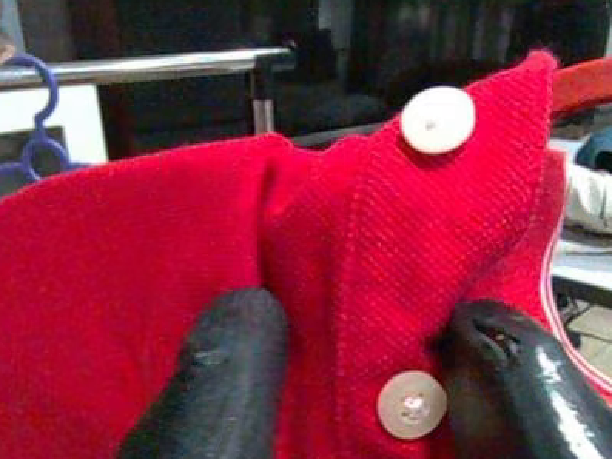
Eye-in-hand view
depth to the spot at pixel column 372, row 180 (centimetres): 9
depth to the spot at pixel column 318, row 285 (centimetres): 10
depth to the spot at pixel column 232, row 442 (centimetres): 6
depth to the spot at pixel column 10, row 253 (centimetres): 12
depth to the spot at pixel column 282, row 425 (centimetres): 10
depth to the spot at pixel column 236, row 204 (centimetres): 11
